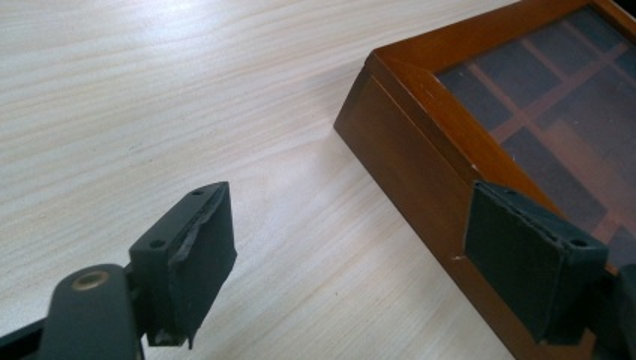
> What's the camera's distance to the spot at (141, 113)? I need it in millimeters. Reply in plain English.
The spot at (141, 113) is at a depth of 176 millimeters.
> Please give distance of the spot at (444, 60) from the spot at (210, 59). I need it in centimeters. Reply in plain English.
The distance of the spot at (444, 60) from the spot at (210, 59) is about 14.0 centimeters.
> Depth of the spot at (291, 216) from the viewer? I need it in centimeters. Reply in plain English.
Looking through the camera, the spot at (291, 216) is about 17.2 centimeters away.
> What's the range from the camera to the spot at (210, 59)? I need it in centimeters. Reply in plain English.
From the lens, the spot at (210, 59) is about 20.6 centimeters away.
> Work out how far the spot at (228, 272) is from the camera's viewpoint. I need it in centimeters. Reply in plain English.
Along the camera's viewing axis, the spot at (228, 272) is 9.2 centimeters out.
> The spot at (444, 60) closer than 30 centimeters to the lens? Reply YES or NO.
YES
